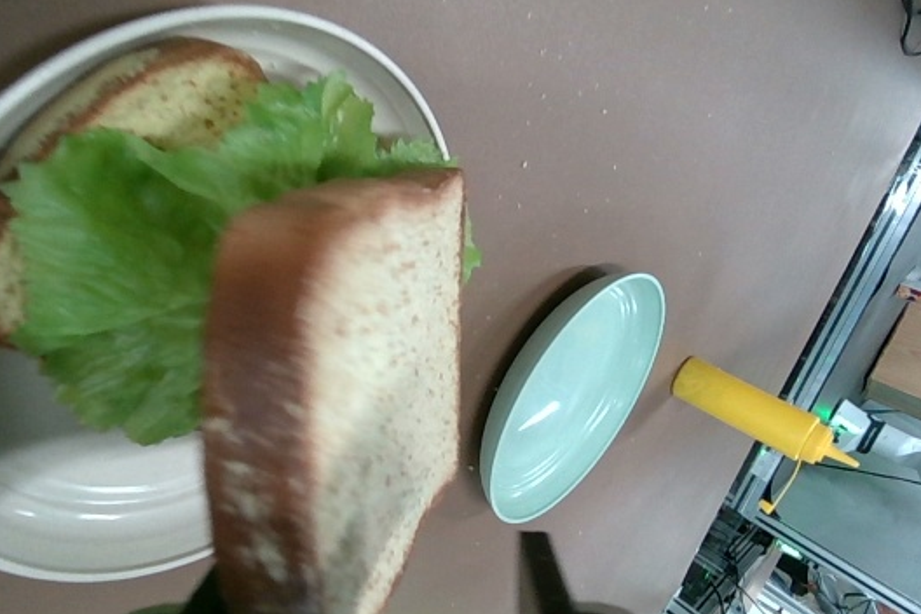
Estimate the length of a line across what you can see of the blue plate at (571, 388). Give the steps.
Actual size ≈ 19.6 cm
Edge pixels: (496, 513), (639, 274)
Size in the image = √((639 - 496)² + (513 - 274)²) = 279 px
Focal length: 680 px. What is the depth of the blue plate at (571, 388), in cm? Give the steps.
Distance from the camera = focal length · actual size / size in the image = 680 · 19.6 / 279 = 47.8 cm
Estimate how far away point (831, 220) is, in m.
0.967
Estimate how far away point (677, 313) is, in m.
0.635
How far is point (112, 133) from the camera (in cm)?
16.7
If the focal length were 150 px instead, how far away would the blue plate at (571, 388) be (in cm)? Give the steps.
Distance from the camera = focal length · actual size / size in the image = 150 · 19.6 / 279 = 10.5 cm
